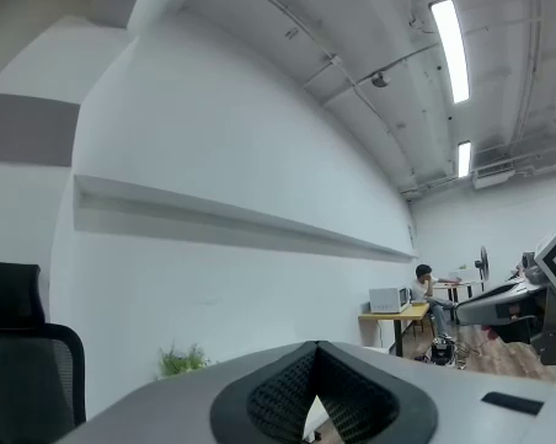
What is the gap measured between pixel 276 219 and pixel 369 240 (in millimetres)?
1264

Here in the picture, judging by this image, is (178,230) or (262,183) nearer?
(178,230)

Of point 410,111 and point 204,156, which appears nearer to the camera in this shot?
point 204,156

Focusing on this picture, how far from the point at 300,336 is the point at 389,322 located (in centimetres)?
174.0

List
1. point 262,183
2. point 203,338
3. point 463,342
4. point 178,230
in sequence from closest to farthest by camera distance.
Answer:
1. point 203,338
2. point 178,230
3. point 262,183
4. point 463,342

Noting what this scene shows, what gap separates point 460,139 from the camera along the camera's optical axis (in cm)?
249.6

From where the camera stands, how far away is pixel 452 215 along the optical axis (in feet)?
11.94

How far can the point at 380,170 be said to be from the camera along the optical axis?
3238mm

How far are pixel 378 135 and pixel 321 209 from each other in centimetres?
218.7

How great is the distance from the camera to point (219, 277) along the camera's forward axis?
898 mm

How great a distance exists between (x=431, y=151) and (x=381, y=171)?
1117 mm

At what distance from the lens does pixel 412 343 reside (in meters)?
1.93

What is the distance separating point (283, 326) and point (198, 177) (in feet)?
3.04

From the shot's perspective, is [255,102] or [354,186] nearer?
[255,102]

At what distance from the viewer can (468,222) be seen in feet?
10.81

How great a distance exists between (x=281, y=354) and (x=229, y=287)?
2.960ft

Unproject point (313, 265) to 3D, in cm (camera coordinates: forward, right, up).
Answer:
(138.1, 26.6, -33.2)

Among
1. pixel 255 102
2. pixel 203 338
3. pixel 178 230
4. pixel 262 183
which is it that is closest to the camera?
pixel 203 338

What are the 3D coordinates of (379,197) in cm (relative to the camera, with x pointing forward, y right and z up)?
(258.3, 153.9, 41.6)

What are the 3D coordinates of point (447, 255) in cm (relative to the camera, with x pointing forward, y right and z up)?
(350.0, 431.0, -74.7)

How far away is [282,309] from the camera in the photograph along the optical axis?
3.475 ft

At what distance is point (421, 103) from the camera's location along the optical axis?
197.5cm

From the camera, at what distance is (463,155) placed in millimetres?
2246
